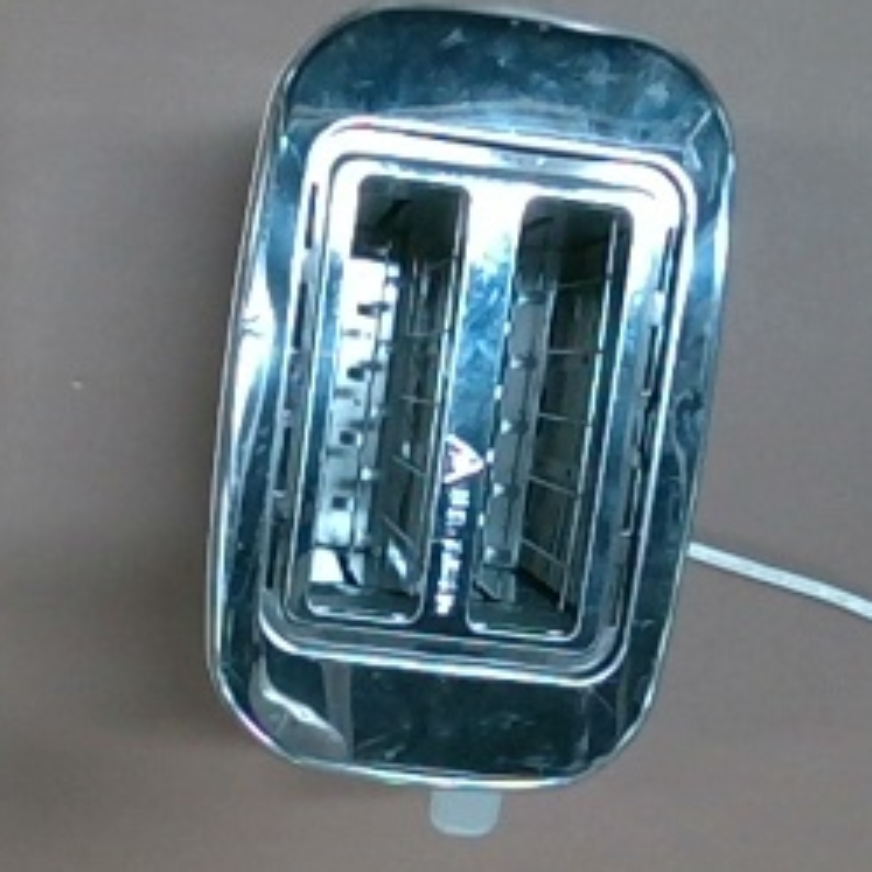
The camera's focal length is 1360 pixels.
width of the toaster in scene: 0.156 m
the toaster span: 0.246 m
